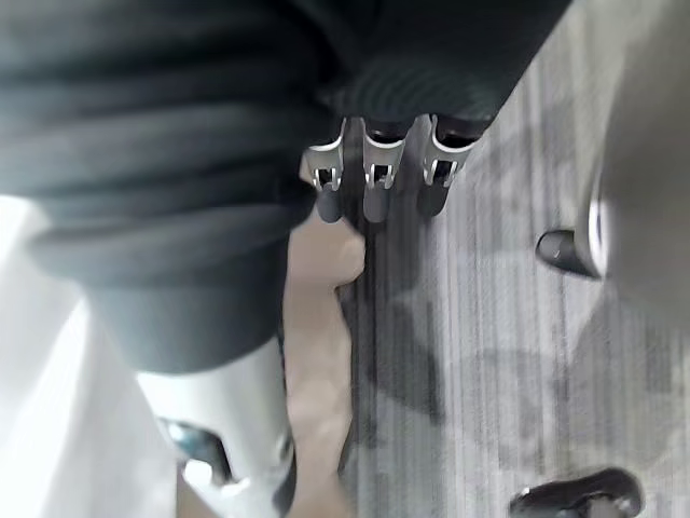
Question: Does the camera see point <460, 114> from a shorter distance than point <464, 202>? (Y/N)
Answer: Y

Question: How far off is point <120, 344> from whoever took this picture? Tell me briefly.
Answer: Seen from the camera, point <120, 344> lies at a depth of 6.6 centimetres.

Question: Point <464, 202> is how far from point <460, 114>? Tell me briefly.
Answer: Point <464, 202> lies at a distance from point <460, 114> of about 59.7 centimetres.

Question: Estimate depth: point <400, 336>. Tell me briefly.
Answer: The camera sees point <400, 336> at a depth of 68.7 centimetres.

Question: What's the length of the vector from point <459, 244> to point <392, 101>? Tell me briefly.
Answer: Taking depth into account, point <459, 244> and point <392, 101> are 60.3 centimetres apart.

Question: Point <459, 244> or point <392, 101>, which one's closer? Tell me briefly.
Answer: Between point <392, 101> and point <459, 244>, the one that comes first in depth is point <392, 101>.

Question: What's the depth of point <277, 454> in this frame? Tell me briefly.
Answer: Point <277, 454> lies at roughly 8.8 centimetres from the camera.

